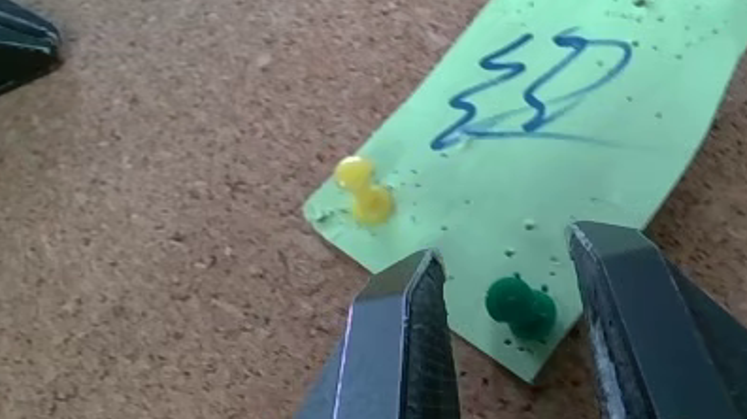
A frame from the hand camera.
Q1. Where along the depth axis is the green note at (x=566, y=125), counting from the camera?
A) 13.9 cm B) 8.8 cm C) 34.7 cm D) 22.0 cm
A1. A)

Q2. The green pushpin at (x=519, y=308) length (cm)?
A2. 1.2 cm

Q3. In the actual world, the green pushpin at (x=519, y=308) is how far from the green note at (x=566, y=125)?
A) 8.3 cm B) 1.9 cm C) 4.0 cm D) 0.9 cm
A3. C)

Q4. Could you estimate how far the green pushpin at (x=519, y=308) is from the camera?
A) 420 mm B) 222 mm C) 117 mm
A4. C)

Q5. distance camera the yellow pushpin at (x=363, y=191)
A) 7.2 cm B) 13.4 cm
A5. B)

